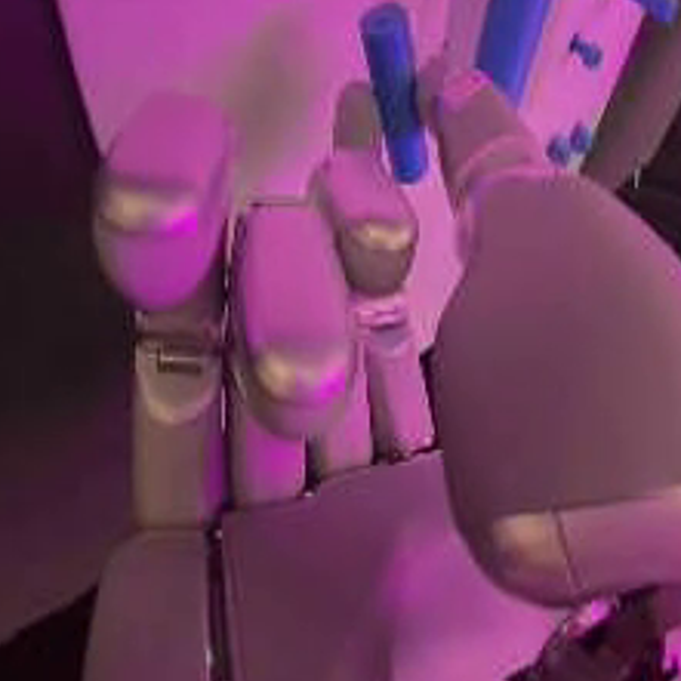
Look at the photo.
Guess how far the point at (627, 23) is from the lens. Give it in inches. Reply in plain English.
It's about 8.9 inches away.
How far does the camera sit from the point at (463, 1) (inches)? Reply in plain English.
It's roughly 5.2 inches from the lens.
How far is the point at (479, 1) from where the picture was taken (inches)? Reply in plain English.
I'd estimate 5.2 inches.
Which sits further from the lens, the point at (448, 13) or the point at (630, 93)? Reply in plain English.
The point at (630, 93) is the farther one.
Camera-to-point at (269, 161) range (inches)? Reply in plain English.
The camera is 6.1 inches from the point at (269, 161).
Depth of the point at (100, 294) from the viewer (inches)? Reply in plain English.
That's 6.0 inches.
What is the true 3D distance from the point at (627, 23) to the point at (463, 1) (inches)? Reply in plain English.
About 8.6 inches apart.
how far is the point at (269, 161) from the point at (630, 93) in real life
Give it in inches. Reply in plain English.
Straight line: 15.9 inches.
